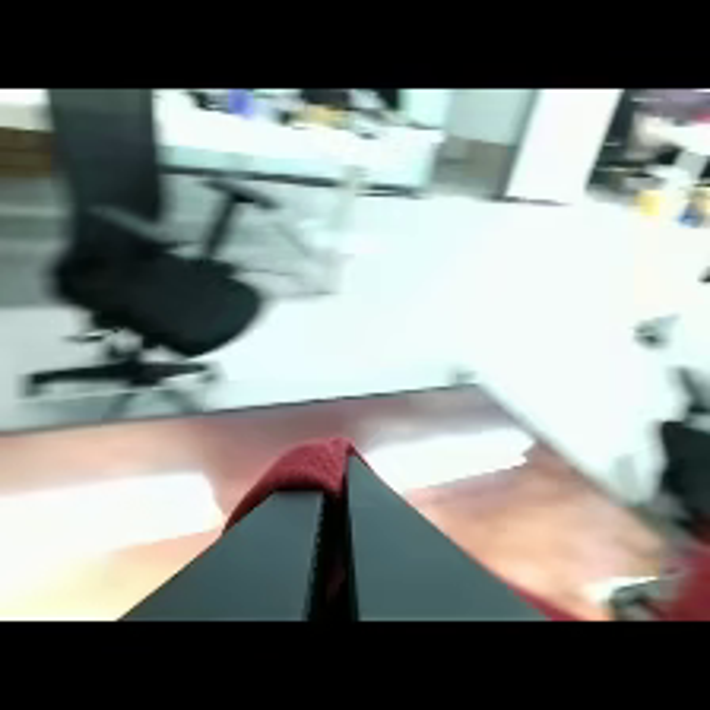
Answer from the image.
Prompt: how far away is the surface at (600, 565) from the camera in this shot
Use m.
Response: Approx. 1.10 meters

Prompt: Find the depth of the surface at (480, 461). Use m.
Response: Approx. 1.27 meters

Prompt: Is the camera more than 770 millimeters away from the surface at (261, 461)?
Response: Yes

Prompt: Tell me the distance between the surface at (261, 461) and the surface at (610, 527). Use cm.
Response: Approx. 56 centimeters

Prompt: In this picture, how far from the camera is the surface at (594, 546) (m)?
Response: Approx. 1.14 meters

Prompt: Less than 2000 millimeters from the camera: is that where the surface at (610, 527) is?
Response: Yes

